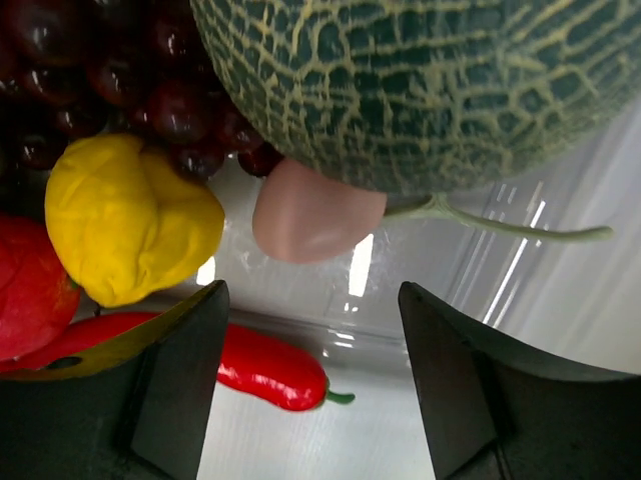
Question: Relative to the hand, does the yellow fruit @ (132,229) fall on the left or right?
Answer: Left

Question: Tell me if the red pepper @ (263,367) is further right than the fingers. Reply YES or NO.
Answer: NO

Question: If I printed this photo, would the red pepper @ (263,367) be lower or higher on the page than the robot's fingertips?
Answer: Lower

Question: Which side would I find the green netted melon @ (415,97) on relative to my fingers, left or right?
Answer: Right

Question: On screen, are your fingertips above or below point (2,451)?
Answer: Above

